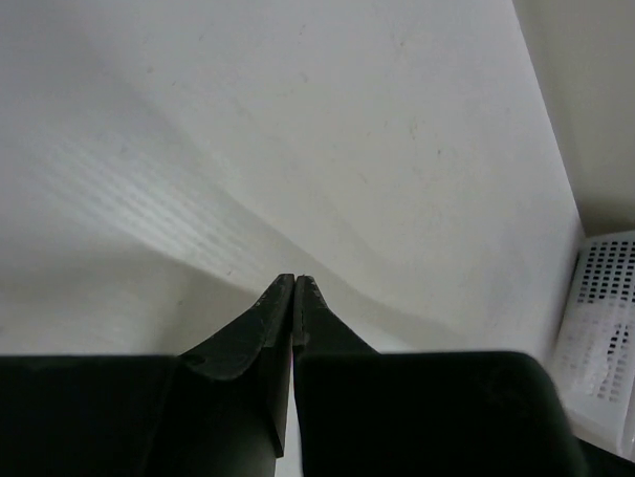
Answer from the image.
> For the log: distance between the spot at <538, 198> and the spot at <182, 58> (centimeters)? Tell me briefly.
The distance of the spot at <538, 198> from the spot at <182, 58> is about 48.2 centimetres.
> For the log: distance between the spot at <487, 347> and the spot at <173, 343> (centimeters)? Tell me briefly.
The distance of the spot at <487, 347> from the spot at <173, 343> is about 37.7 centimetres.
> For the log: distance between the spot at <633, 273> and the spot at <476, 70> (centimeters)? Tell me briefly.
The distance of the spot at <633, 273> from the spot at <476, 70> is about 45.2 centimetres.
